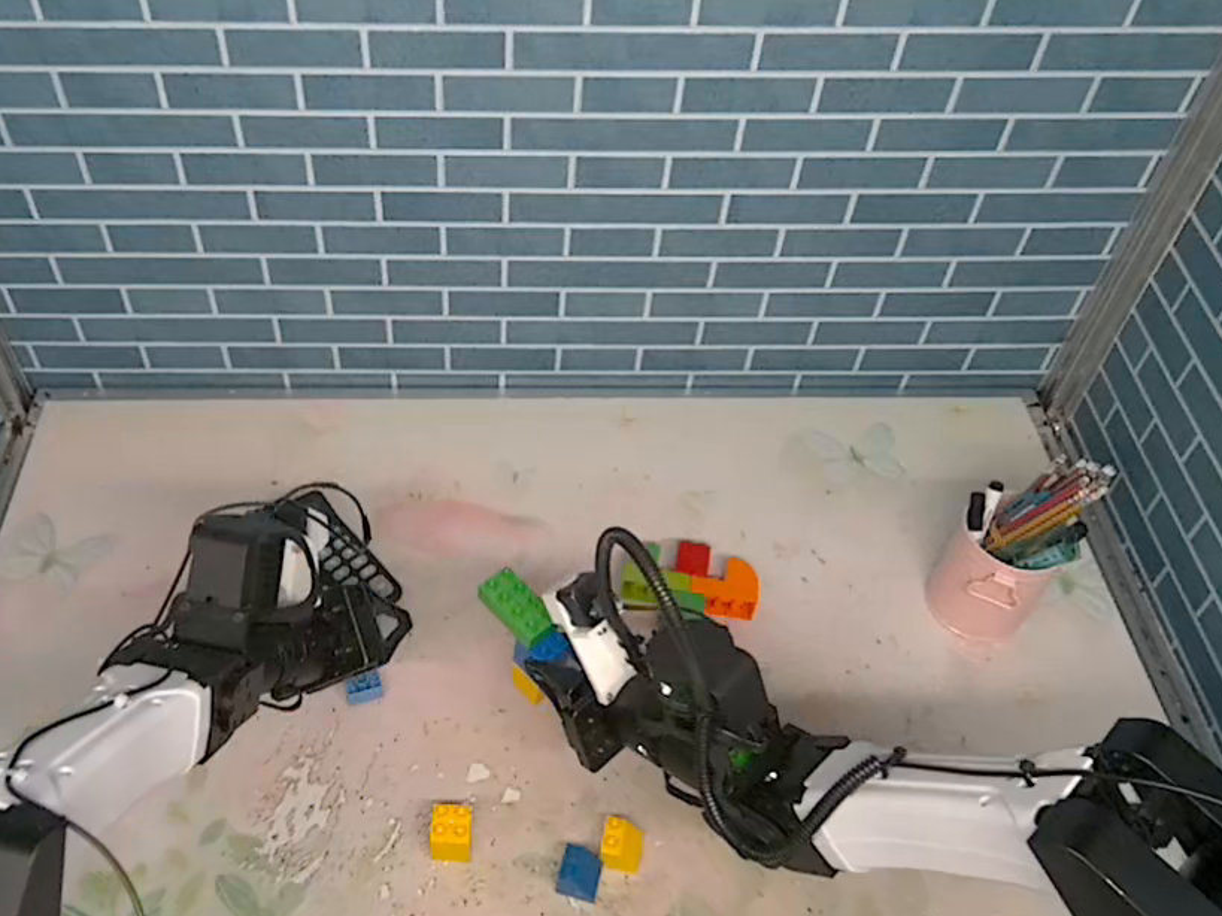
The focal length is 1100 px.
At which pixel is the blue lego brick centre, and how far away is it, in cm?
(581, 871), 87.3 cm
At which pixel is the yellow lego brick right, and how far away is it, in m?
(622, 849), 0.891 m
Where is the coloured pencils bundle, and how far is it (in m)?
(1039, 527), 0.968 m
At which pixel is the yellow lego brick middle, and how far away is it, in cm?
(449, 837), 87.6 cm
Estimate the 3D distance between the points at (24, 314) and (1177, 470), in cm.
119.1
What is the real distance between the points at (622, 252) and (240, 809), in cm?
64.8
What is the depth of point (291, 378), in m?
1.26
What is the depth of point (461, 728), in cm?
97.6
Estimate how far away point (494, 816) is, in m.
0.92
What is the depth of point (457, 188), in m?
1.07
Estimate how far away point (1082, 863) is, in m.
0.47
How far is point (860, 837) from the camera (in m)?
0.63
